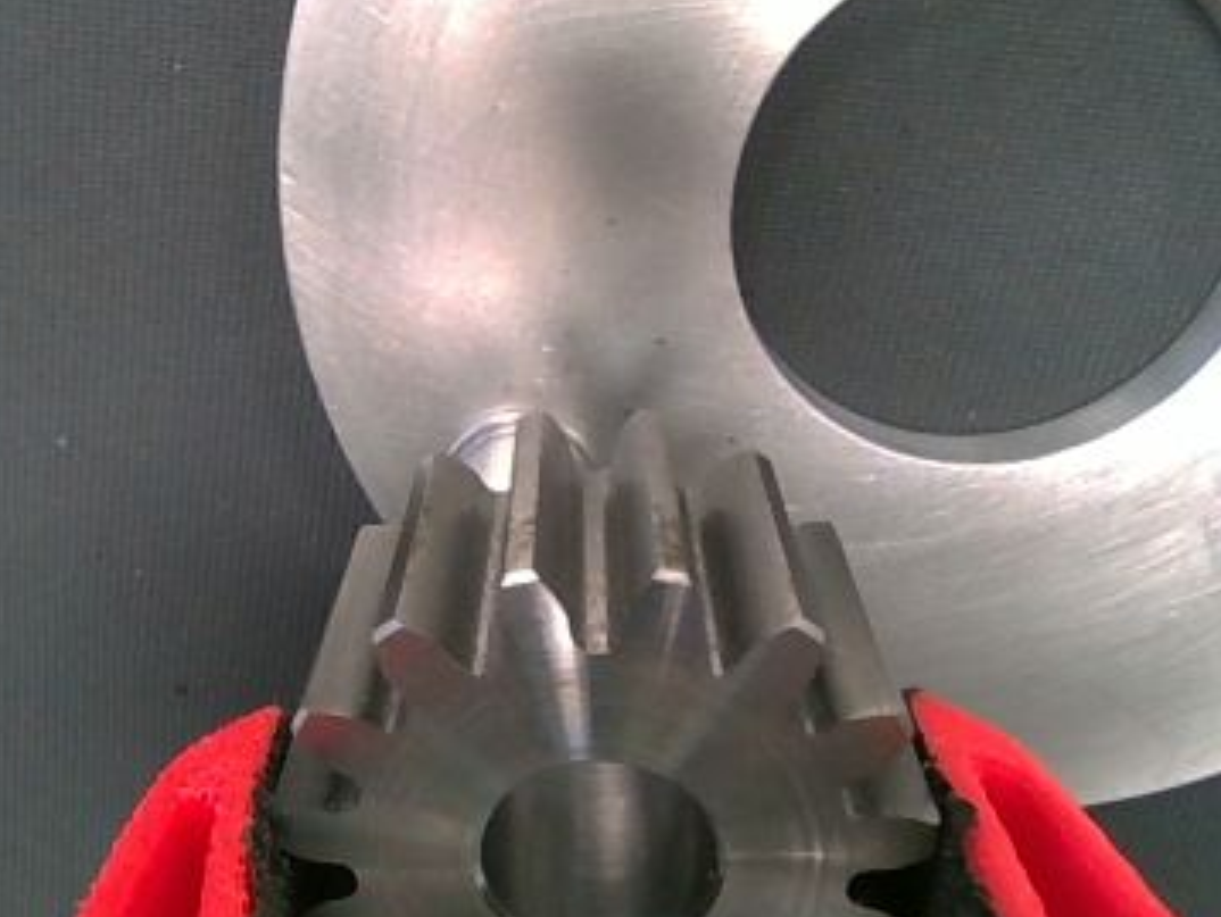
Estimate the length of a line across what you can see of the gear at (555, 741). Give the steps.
Actual size ≈ 4.0 cm
Opposite edges: (311, 675), (933, 845)
Size in pixels = √((933 − 311)² + (845 − 675)²) = 645 px
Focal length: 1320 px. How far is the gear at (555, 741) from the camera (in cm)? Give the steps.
Depth = focal length × actual size ÷ size in pixels = 1320 × 4.0 ÷ 645 = 8.2 cm
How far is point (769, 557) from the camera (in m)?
0.084
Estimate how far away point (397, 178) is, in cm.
12.0
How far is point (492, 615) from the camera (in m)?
0.081
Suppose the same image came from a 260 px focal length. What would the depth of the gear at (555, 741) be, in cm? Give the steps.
Depth = focal length × actual size ÷ size in pixels = 260 × 4.0 ÷ 645 = 1.6 cm
